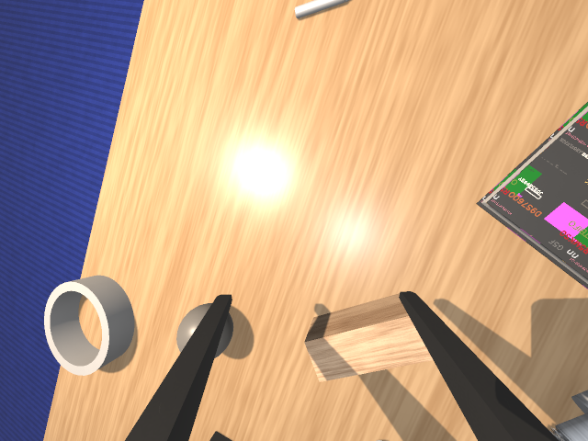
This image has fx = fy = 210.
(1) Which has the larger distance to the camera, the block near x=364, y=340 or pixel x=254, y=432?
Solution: I'd go with pixel x=254, y=432.
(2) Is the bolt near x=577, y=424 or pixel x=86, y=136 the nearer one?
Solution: the bolt near x=577, y=424
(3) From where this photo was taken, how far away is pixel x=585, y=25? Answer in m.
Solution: Looks like 0.12 m.
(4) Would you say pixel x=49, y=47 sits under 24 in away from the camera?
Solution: no
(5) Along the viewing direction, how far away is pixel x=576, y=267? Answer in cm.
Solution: Roughly 12 cm.
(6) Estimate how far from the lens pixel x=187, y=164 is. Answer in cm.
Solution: 20 cm, roughly.
